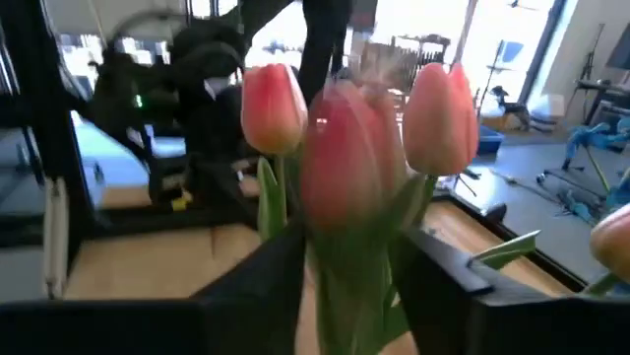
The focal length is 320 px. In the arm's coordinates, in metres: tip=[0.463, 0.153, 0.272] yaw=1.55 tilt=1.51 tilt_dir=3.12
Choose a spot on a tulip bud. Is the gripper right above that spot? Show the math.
Tulip bud: pixel (352, 166)
Spot straight below the gripper: (353, 232)
Offset right in the picture ≈ -0.003 m
Offset up in the picture ≈ 0.000 m
Picture right, in the arm's axes = (cos(yaw), sin(yaw)) = (cos(1.55), sin(1.55)) = (0.021, 1.000)
Picture up, in the arm's axes = (-sin(yaw), cos(yaw)) = (-1.000, 0.021)
Move = offset right × picture right + offset up × picture up = -0.003 × (0.021, 1.000) + 0.000 × (-1.000, 0.021) = (0.000, -0.003) m
Goal = tip + move = (0.463, 0.153) + (0.000, -0.003) = (0.463, 0.150) m
Length of the move = √(0.000² + (-0.003)²) = 0.003 m
Lined up (within 0.02 m)? 0.003 < 0.02, so yes
